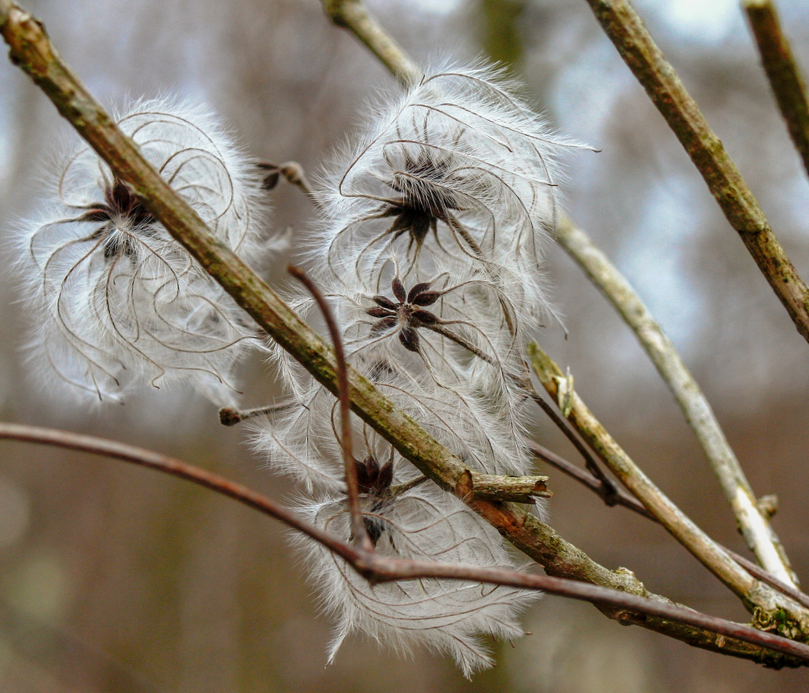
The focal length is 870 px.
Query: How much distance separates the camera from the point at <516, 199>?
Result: 4.8 inches.
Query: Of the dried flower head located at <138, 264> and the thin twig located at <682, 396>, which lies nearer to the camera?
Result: The dried flower head.
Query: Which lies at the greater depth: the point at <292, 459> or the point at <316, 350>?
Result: The point at <292, 459>.
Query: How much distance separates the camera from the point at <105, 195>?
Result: 4.8 inches.
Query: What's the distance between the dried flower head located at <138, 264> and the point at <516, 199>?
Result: 2.1 inches.
